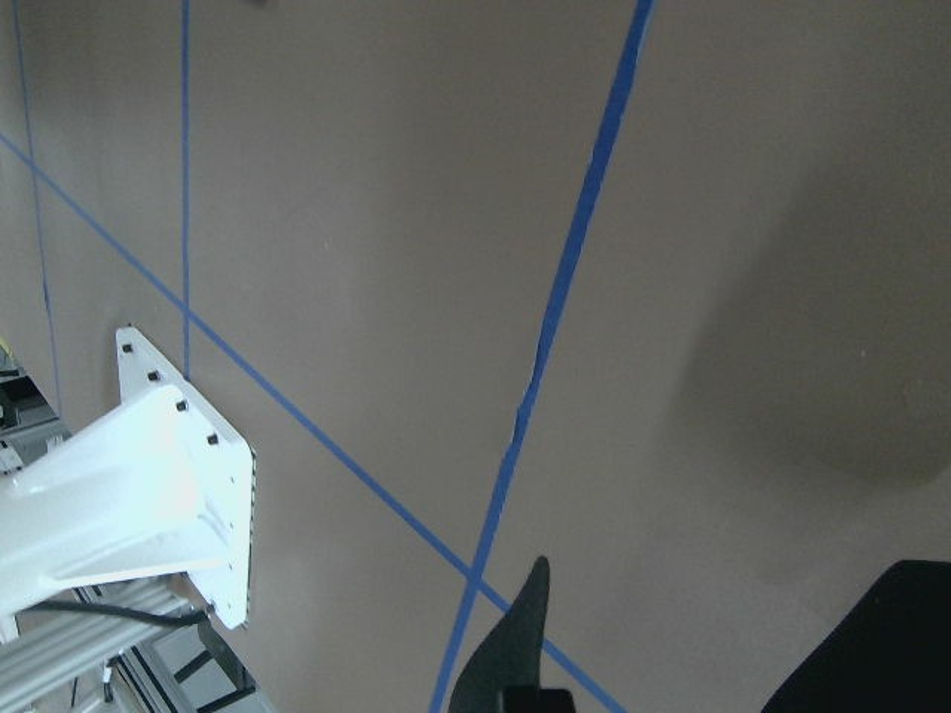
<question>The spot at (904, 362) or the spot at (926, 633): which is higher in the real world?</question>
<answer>the spot at (926, 633)</answer>
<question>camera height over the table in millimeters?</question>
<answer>around 282 mm</answer>
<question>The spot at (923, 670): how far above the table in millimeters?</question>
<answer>around 92 mm</answer>
